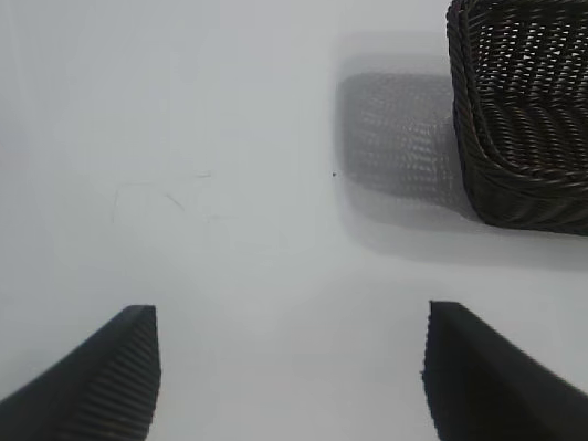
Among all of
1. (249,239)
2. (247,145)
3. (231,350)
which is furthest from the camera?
(247,145)

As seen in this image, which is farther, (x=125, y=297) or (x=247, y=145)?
(x=247, y=145)

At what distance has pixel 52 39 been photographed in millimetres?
559

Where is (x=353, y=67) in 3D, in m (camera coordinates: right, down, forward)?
(0.057, -0.147, 0.545)

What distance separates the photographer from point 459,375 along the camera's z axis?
0.11 metres

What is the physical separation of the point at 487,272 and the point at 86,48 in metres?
0.42

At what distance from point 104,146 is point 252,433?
0.27 m

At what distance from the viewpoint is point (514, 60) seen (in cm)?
48.5

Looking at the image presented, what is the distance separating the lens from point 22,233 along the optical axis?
0.42 m

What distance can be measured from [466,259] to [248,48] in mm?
298

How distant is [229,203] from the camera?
1.445ft

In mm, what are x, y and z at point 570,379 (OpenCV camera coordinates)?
(174, 100, 362)

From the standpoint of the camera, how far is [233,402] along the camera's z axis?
0.35m

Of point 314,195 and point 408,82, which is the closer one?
point 314,195

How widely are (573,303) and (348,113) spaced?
0.778 feet

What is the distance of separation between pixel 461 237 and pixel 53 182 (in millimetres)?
316

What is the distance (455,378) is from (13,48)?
0.57 meters

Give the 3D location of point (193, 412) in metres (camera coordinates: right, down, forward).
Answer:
(-0.059, 0.114, 0.343)

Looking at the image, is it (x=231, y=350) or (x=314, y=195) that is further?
(x=314, y=195)

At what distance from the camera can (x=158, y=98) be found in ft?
1.68

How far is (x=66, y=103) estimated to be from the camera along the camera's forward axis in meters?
0.50

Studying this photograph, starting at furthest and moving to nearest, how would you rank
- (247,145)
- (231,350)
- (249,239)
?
(247,145)
(249,239)
(231,350)

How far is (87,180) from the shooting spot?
0.45 meters
